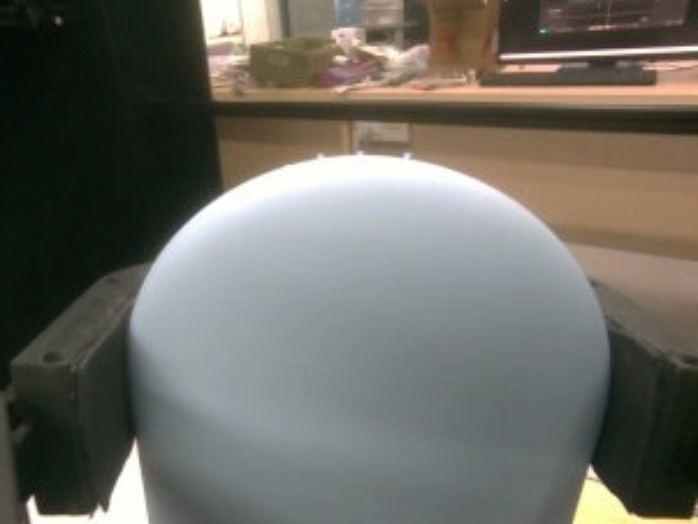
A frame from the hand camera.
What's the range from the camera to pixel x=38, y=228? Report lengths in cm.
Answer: Approximately 119.0 centimeters
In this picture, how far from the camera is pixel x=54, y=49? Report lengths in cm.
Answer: Approximately 113.0 centimeters
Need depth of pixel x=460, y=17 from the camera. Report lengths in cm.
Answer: Approximately 155.3 centimeters
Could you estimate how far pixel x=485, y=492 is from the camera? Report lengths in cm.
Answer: Approximately 7.2 centimeters
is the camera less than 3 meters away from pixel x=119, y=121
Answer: Yep
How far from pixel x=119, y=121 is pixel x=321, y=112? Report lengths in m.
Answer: Approximately 0.558 meters
